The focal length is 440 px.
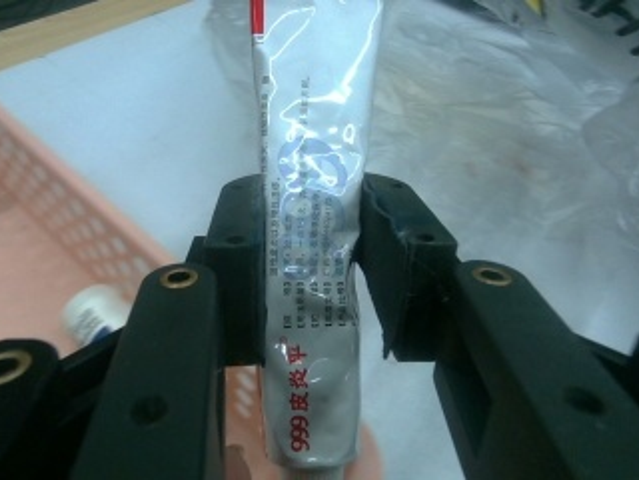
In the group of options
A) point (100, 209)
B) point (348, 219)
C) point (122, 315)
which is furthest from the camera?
point (122, 315)

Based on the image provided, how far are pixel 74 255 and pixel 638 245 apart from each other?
0.374 meters

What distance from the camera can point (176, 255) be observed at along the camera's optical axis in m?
0.256

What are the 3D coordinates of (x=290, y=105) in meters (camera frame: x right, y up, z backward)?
(-0.006, 0.029, -0.094)

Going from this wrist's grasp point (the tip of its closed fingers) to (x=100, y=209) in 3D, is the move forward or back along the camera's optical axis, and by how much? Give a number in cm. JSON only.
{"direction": "forward", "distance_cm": 6.1}

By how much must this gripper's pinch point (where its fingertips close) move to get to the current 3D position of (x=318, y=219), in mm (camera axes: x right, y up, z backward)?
(2, 0, 11)

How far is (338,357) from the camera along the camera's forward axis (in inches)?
3.80

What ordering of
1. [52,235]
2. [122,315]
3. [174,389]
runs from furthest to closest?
[52,235]
[122,315]
[174,389]

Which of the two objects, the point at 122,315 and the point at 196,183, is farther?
the point at 196,183

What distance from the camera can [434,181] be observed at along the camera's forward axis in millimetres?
331

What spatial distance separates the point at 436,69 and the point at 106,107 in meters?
0.304

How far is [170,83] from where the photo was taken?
36.2 cm

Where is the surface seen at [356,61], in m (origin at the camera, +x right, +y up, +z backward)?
(0.008, 0.039, -0.096)

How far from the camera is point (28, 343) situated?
61mm

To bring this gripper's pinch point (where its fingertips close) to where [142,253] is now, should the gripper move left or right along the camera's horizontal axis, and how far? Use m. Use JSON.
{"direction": "left", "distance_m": 0.066}

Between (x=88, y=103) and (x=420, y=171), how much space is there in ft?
0.872

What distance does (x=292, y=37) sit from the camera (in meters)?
0.093

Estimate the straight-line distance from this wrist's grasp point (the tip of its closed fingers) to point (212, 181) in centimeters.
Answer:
20.7

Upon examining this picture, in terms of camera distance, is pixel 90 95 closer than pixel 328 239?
No

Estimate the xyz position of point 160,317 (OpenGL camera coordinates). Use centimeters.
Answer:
(-2.5, -1.2, -6.5)

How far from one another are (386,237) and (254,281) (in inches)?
1.09

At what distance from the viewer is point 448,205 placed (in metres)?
0.317

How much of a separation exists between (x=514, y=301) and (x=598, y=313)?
25.1 cm

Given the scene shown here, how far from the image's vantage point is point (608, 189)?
0.355 metres

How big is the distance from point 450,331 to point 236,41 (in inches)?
16.18

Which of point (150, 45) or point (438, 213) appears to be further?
point (150, 45)

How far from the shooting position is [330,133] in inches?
3.73
